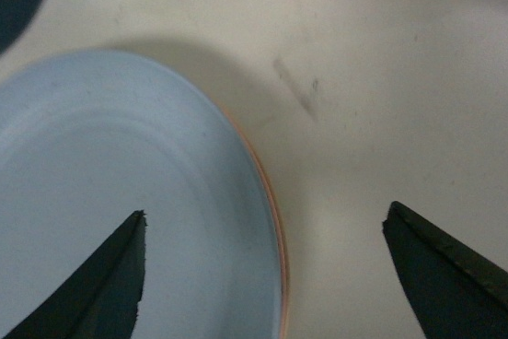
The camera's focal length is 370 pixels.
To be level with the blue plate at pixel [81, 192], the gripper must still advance 4 inches.
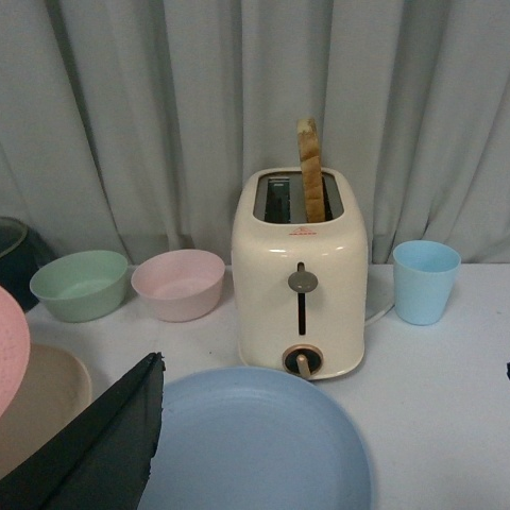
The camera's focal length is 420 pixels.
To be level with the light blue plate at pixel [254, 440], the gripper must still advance 7 inches.
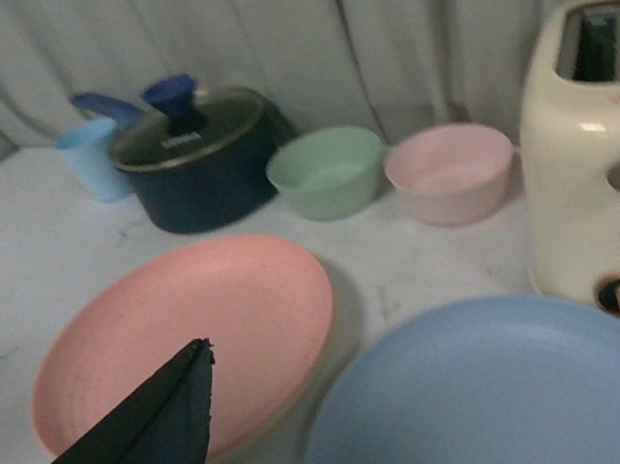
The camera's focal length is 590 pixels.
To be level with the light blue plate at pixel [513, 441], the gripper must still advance 6 inches.
